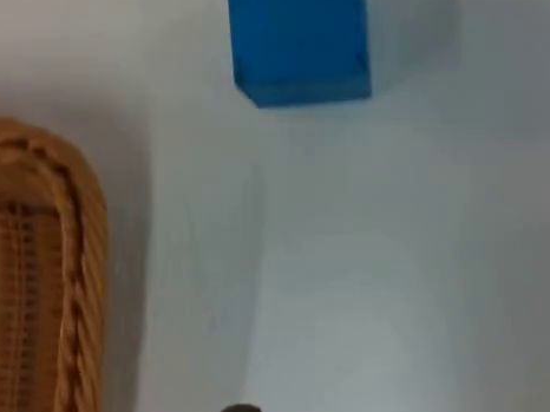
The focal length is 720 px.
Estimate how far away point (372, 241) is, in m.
0.307
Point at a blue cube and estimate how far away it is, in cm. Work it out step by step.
Position in the image: (299, 28)
Opposite edges: (230, 34), (366, 25)
Span in the image = √((366 - 230)² + (34 - 25)²) = 136 px
Physical span ≈ 5.0 cm
Distance from the camera = focal length × physical span / span in the image = 720 × 5.0 / 136 = 26.5 cm
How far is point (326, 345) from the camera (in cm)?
31.0
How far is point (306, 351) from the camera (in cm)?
31.1
